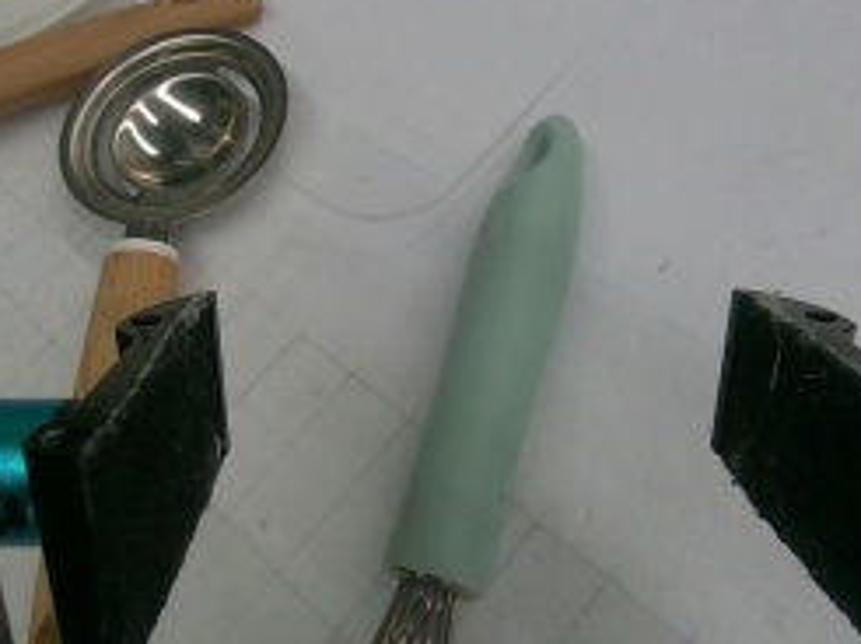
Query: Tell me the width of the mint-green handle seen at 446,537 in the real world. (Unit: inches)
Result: 0.8 inches
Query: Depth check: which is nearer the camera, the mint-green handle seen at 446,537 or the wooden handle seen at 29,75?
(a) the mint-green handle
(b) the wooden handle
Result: (a) the mint-green handle
